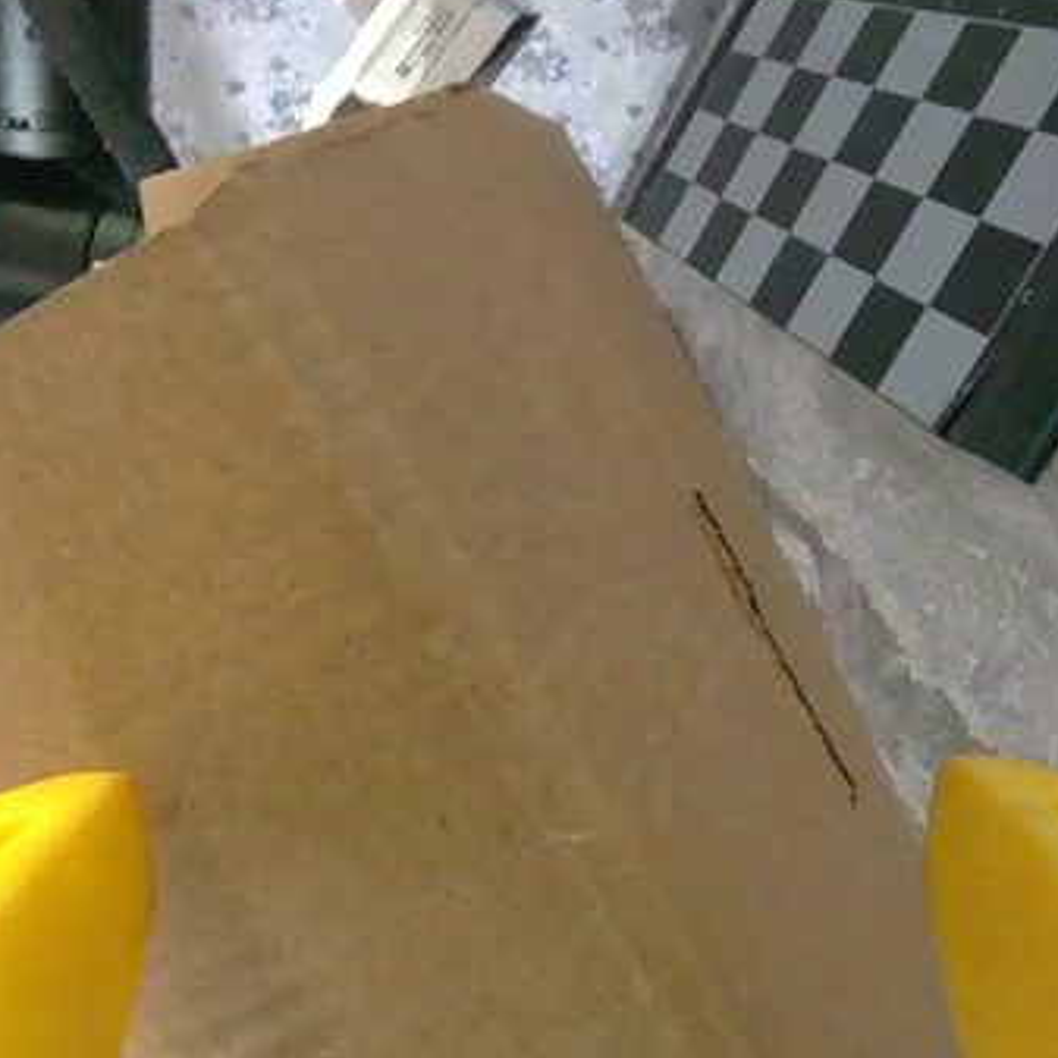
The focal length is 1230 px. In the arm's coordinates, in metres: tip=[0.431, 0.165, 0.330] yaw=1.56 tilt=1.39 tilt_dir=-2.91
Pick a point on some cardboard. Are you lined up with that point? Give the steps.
Cardboard: pixel (343, 522)
Spot straight below the gripper: (539, 823)
Offset right in the image: about 0.009 m (measured parallel to the ground, though from here the point appears left of the landing spot)
Offset up in the image: about 0.013 m
Image right, in the arm's axes = (cos(yaw), sin(yaw)) = (cos(1.56), sin(1.56)) = (0.011, 1.000)
Image up, in the arm's axes = (-sin(yaw), cos(yaw)) = (-1.000, 0.011)
Move = offset right * image right + offset up * image up = 0.009 * (0.011, 1.000) + 0.013 * (-1.000, 0.011) = (-0.013, 0.009) m
Goal = tip + move = (0.431, 0.165) + (-0.013, 0.009) = (0.418, 0.174) m
Length of the move = sqrt((-0.013)^2 + 0.009^2) = 0.016 m
Lined up (within 0.02 m)? 0.016 < 0.02, so yes
